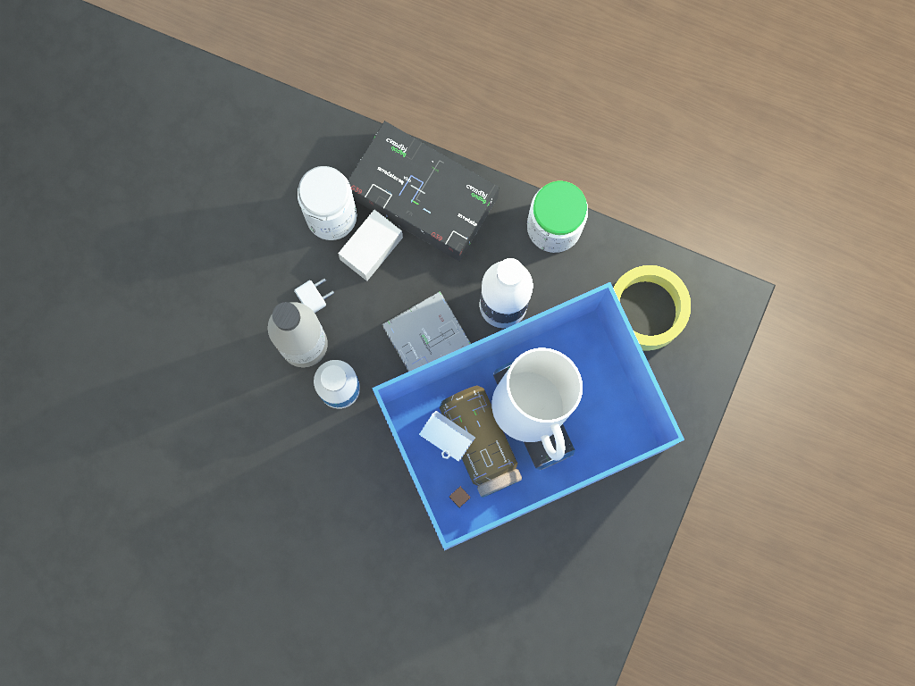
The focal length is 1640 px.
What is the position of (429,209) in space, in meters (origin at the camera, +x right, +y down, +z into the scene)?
(-0.035, -0.164, 2.010)

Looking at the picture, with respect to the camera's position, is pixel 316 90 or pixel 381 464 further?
pixel 316 90

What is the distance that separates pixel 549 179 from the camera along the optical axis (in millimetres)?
2867

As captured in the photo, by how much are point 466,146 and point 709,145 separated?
1.396 feet

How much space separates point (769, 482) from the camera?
2.80 meters

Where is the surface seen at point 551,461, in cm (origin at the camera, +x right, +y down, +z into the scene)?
(11.4, 14.3, 197.6)

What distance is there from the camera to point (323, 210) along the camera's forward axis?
75.78 inches

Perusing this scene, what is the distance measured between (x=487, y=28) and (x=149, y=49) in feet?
3.08

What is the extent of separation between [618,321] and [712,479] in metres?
0.95

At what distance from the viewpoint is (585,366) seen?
2043 millimetres

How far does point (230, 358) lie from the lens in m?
2.04

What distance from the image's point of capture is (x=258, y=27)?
2.90m

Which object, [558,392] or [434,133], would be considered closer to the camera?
[558,392]

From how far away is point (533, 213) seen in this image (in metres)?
1.97

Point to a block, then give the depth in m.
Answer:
(447, 435), 1.950 m

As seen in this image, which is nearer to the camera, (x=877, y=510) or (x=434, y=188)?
(x=434, y=188)

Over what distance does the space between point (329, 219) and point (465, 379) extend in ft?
0.89

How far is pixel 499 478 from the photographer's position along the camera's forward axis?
1.97 m
